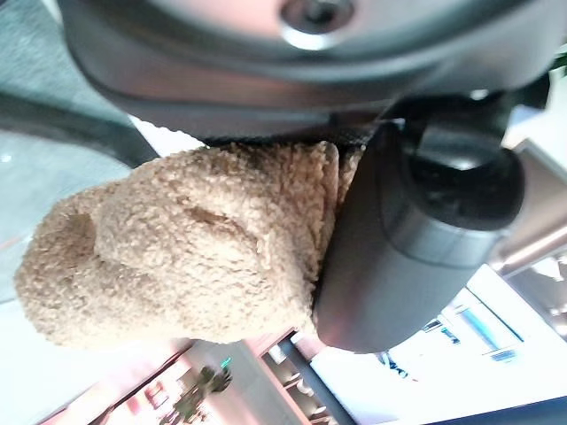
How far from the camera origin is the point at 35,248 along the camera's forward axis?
0.312ft

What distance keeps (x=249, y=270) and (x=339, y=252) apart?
28 mm

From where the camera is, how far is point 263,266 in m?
0.080

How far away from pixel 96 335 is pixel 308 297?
80mm

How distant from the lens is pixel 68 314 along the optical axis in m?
0.092

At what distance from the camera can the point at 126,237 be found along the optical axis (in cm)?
7.6

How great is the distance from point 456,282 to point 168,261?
75mm

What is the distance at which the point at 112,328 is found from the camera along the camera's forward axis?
0.095 meters

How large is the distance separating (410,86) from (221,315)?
81 mm

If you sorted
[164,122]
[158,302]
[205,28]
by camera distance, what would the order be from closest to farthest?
[205,28]
[164,122]
[158,302]

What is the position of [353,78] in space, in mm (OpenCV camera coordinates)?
(10, -28, 50)

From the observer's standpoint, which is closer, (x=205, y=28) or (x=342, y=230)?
(x=205, y=28)

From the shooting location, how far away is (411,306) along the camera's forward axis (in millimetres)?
67

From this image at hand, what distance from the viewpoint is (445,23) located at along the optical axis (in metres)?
0.041

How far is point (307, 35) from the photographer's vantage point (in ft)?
0.147

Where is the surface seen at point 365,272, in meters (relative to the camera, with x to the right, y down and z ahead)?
(0.016, 0.011, 0.066)

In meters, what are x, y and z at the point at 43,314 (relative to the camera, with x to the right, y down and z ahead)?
(-0.088, 0.031, 0.092)

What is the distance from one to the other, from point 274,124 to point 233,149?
15mm

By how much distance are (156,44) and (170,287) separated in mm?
65

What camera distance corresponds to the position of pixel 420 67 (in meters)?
0.048

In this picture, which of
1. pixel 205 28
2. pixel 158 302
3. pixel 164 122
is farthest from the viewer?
pixel 158 302

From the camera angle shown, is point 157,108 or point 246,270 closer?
point 157,108

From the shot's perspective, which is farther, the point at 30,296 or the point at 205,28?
the point at 30,296
